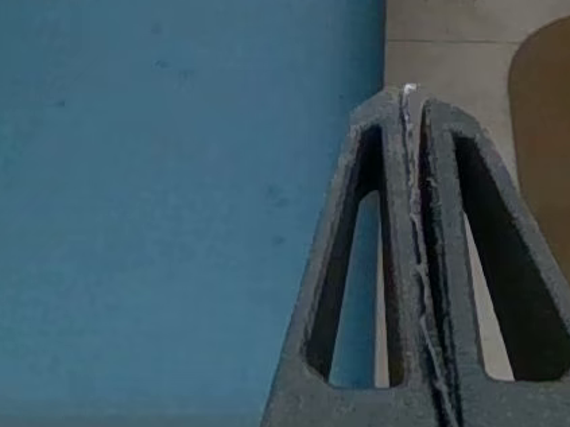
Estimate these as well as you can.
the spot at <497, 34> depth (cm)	145.4
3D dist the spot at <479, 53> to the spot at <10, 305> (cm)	101.1
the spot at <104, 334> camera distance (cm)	60.4
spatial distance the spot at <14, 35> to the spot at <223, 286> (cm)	34.1
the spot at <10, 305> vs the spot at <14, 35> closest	spot at <10, 305>
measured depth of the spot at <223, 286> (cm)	62.4
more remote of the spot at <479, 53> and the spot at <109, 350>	spot at <479, 53>
